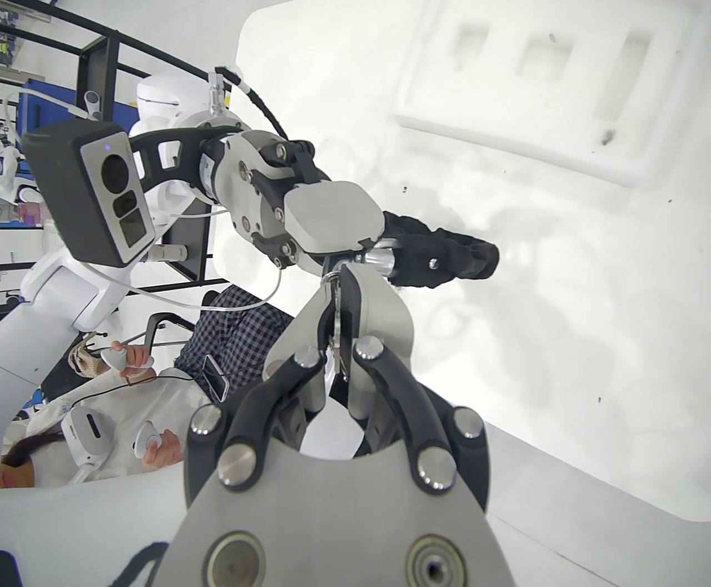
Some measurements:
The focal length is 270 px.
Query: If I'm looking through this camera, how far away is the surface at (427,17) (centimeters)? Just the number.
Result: 33.2
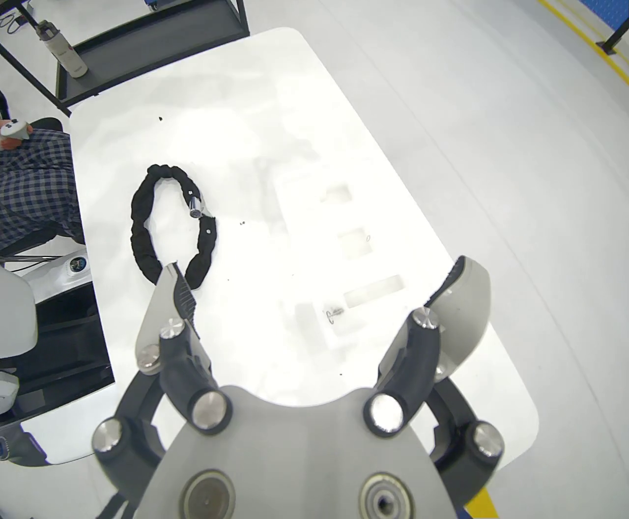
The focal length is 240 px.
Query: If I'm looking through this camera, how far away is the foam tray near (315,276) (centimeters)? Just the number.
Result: 37.8
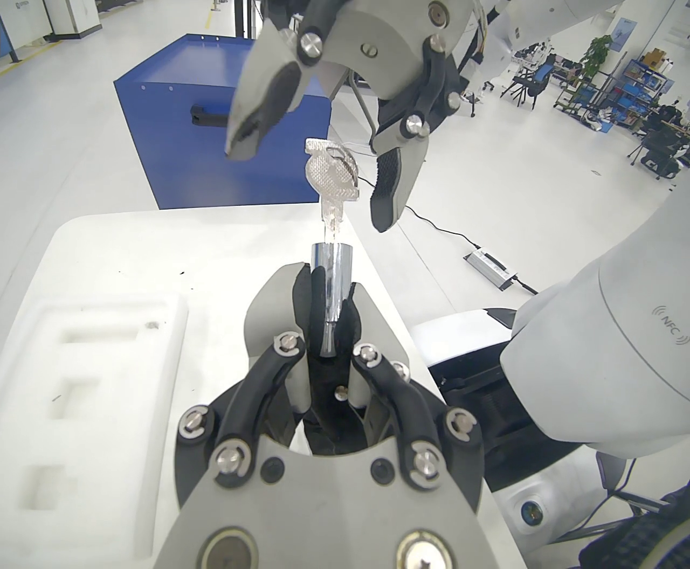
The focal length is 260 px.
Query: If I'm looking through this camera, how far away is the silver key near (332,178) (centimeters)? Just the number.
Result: 12.9
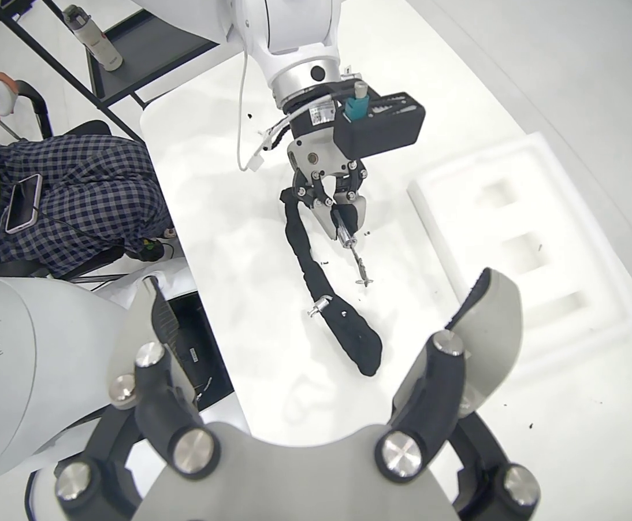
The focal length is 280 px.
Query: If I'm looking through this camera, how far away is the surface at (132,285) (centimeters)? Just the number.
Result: 75.3
